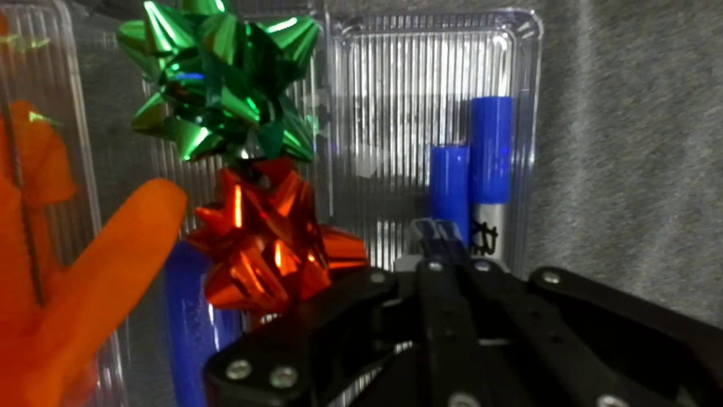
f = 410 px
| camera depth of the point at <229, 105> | 120 mm |
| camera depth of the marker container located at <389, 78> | 184 mm |
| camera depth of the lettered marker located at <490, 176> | 173 mm |
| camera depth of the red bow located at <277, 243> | 123 mm |
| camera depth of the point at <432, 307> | 99 mm |
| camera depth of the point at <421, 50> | 182 mm |
